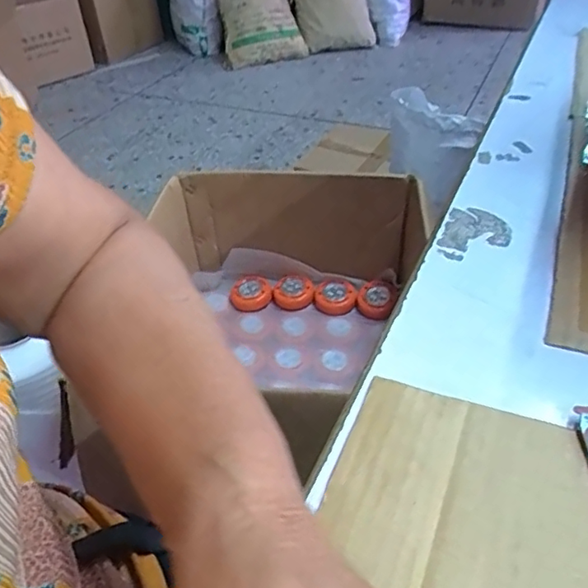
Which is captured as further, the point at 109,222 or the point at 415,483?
the point at 109,222

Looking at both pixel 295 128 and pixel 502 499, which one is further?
pixel 295 128

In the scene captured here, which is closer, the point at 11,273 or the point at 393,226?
the point at 11,273

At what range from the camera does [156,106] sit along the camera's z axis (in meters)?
2.75

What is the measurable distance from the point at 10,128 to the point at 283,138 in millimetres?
2102

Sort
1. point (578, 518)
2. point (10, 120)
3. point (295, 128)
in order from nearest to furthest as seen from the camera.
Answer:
1. point (578, 518)
2. point (10, 120)
3. point (295, 128)

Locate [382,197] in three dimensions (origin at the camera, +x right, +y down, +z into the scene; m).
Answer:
(0.132, -0.144, 0.830)

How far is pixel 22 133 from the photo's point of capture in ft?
0.77

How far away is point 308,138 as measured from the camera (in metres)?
2.28

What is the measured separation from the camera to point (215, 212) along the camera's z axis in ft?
2.82

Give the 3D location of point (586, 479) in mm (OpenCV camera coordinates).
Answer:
(113, 72, 216)

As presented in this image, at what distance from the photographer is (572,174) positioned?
39.9 cm

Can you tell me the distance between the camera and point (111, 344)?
232 mm

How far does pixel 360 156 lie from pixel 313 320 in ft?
2.29

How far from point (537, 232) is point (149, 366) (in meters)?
0.25

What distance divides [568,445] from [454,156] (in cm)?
70.2

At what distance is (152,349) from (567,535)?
0.17m

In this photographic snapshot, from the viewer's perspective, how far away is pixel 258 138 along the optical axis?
2254 millimetres

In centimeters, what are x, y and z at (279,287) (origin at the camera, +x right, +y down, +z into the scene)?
(-2.4, -1.0, 92.2)

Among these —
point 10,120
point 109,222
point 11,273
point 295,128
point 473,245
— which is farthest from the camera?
point 295,128

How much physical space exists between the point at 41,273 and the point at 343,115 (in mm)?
2300

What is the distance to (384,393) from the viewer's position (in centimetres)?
25.3

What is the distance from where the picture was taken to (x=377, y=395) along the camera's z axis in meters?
0.25
